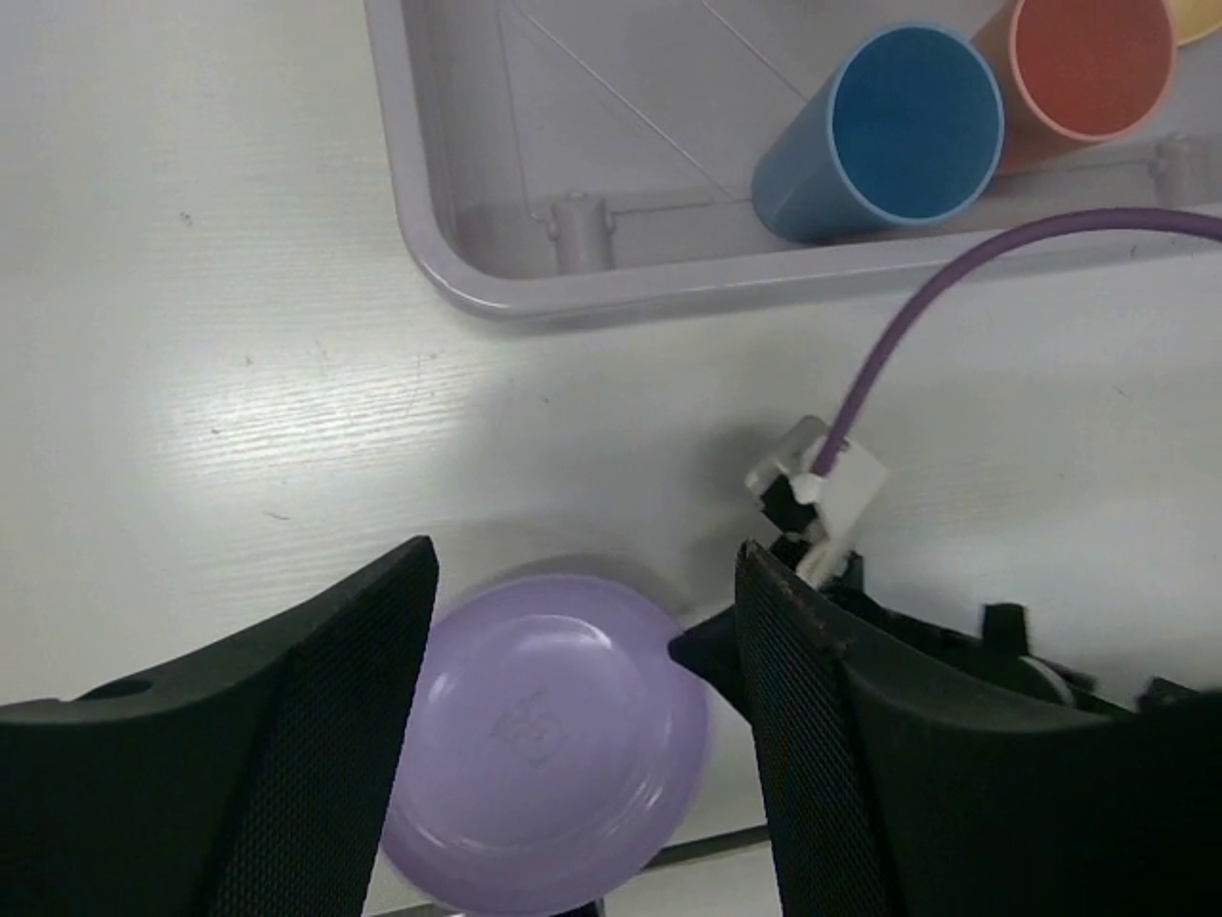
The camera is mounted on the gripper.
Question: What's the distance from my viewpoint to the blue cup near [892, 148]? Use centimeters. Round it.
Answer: roughly 40 centimeters

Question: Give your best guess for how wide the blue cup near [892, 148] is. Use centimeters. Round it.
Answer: roughly 8 centimeters

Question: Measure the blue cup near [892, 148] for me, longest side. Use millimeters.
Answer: roughly 125 millimeters

